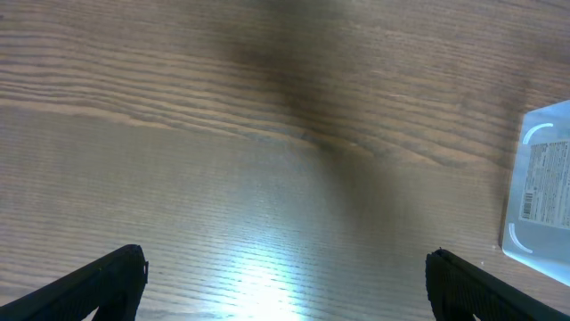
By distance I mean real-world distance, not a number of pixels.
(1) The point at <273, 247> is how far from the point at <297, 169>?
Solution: 86 millimetres
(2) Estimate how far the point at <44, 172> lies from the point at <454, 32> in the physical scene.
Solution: 473 millimetres
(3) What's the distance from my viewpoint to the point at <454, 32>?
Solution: 325 millimetres
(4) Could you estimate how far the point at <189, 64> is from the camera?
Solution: 312 millimetres
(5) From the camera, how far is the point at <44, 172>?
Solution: 301 millimetres
